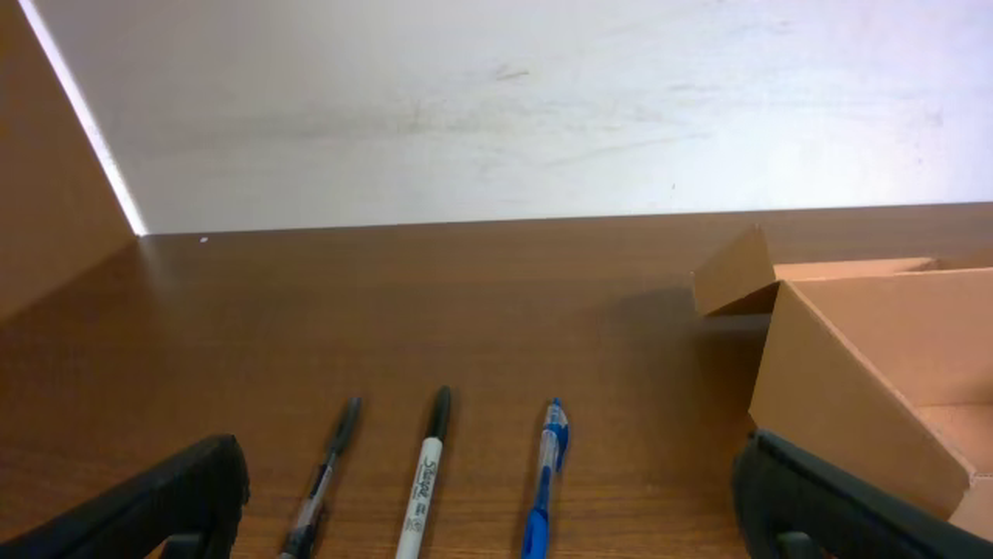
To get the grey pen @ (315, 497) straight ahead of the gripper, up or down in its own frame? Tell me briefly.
Shift down.

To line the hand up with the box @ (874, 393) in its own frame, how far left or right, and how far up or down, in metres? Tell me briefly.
The gripper should go 0.156 metres right and 0.060 metres down.

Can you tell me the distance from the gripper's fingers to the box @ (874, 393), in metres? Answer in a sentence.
Measured at the fingertips, my distance to the box @ (874, 393) is 0.192 metres.

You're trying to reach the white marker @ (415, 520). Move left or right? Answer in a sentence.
The lateral correction needed for the white marker @ (415, 520) is to the left.

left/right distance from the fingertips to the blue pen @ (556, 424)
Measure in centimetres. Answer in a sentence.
To line the gripper up with the blue pen @ (556, 424), it needs to move 3.8 centimetres right.

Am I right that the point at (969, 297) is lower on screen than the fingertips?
No.

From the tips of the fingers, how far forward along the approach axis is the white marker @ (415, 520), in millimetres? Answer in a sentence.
The approach depth from the fingertips to the white marker @ (415, 520) is about 111 millimetres.

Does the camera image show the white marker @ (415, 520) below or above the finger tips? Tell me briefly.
In the camera image, the white marker @ (415, 520) is below the finger tips.

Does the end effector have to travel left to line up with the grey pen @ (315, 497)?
Yes.

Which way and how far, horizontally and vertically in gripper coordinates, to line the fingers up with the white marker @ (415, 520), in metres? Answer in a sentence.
It's 0.043 metres left and 0.158 metres down in the gripper's frame.

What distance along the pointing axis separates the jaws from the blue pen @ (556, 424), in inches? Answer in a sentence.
Depth-wise, along the approach, the blue pen @ (556, 424) lies in front of the fingers by 6.9 inches.

